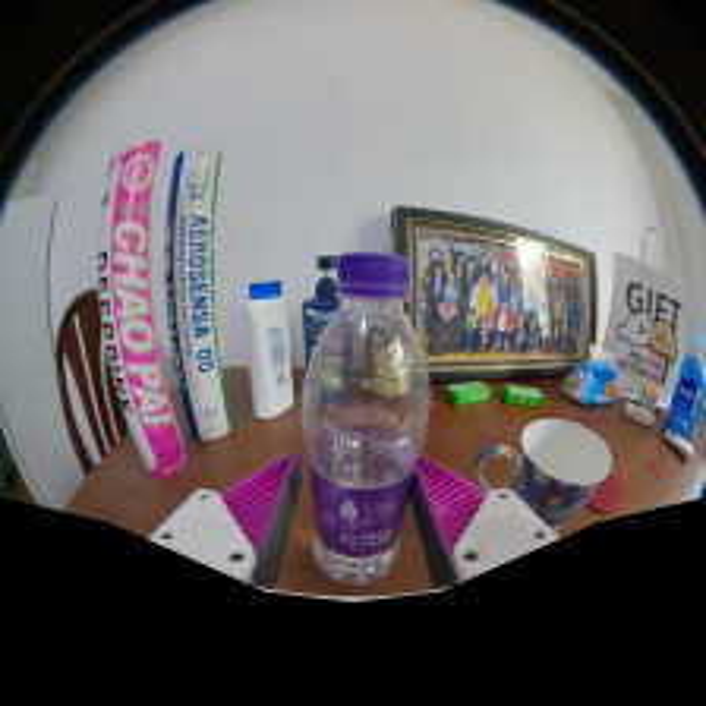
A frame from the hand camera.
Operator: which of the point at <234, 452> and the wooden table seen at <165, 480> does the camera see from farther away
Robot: the point at <234, 452>
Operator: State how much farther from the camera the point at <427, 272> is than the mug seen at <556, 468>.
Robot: 12.7 inches
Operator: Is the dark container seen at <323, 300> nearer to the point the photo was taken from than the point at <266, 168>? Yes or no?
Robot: yes
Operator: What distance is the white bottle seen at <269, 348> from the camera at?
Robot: 14.7 inches
